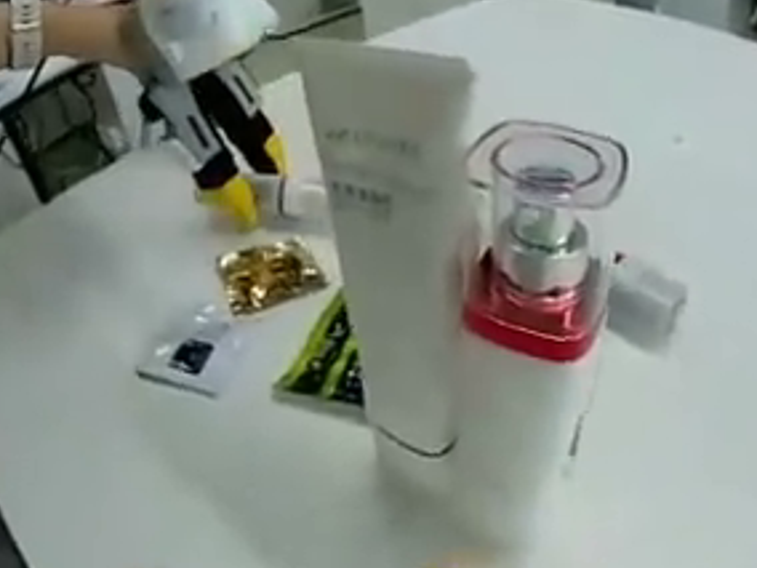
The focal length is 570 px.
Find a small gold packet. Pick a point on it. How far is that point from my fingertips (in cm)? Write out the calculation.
Where the fingertips would meet: at (348, 559), depth ≈ 12.8 cm
Small gold packet: at (265, 276), depth ≈ 38.2 cm
Forward = object depth - fingertip depth = 38.2 - 12.8 = 25.4 cm
Right of the fingertips ≈ -3.6 cm
Down from the fingertips ≈ -9.1 cm
Total distance = √(forward² + right² + down²) = √(25.4² + (-3.6)² + (-9.1)²) = 27.2 cm
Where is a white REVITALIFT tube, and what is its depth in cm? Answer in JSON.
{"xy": [390, 113], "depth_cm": 13.9}
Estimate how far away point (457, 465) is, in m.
0.207
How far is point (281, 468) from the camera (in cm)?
27.0
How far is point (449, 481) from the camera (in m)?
0.231
